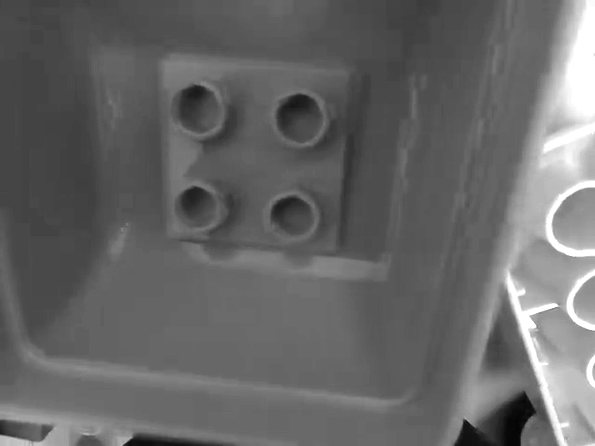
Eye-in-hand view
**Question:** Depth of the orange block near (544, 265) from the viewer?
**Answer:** 7.0 centimetres

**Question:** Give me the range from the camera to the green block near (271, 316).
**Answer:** 6.0 centimetres

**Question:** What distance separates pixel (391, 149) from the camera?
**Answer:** 6.0 centimetres

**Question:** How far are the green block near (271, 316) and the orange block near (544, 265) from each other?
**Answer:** 5.4 centimetres

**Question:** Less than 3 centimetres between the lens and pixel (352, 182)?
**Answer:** no

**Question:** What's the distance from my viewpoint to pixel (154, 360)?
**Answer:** 5.4 centimetres

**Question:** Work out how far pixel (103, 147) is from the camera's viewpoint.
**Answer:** 6.2 centimetres

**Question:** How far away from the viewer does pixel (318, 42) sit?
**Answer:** 5.4 centimetres

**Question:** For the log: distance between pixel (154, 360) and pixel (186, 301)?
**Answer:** 1.1 centimetres

